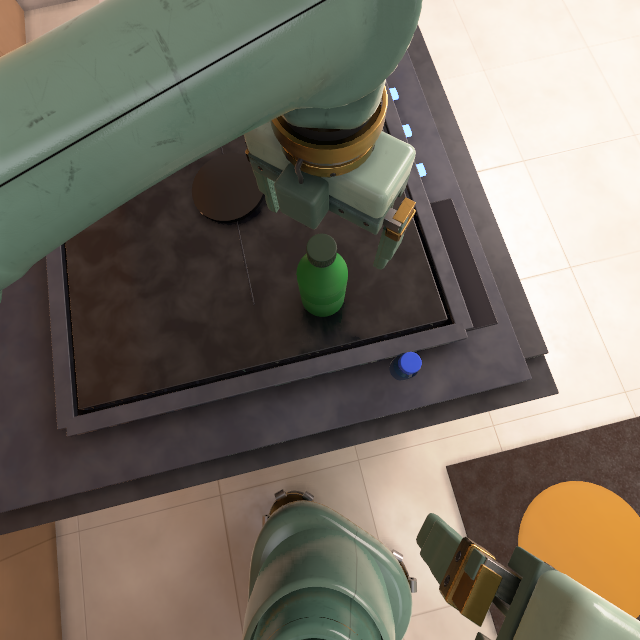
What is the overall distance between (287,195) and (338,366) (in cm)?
32.6

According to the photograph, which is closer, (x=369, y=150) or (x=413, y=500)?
(x=369, y=150)

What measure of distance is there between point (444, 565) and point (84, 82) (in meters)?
0.242

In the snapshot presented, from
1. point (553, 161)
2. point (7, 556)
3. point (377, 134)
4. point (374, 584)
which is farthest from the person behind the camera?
point (553, 161)

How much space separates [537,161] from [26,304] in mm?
1847

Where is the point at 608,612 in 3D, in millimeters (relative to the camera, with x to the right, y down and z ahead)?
(87, 88, 115)

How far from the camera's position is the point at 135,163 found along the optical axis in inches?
5.81

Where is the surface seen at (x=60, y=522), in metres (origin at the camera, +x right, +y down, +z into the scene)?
(-0.905, 0.706, 1.326)

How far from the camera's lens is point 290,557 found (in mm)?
904

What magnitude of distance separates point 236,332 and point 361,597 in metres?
0.635

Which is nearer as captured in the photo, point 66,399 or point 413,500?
point 66,399

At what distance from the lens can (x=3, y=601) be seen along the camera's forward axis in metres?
1.074

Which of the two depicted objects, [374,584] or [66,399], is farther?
[374,584]

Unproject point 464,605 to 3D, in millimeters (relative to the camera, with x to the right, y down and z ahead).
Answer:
(56, 110, 147)

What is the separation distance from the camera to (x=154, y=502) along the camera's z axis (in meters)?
1.333

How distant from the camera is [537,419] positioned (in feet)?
4.481

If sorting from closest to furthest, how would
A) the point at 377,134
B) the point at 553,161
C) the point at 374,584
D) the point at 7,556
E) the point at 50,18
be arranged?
the point at 377,134, the point at 374,584, the point at 7,556, the point at 553,161, the point at 50,18

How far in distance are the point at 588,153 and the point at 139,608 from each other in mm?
2439

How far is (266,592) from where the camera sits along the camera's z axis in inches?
32.23

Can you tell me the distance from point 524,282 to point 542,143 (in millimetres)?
654

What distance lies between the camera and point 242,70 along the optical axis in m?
0.142

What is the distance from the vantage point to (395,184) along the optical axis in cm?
24.2

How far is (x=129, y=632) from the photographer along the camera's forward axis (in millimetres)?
1239
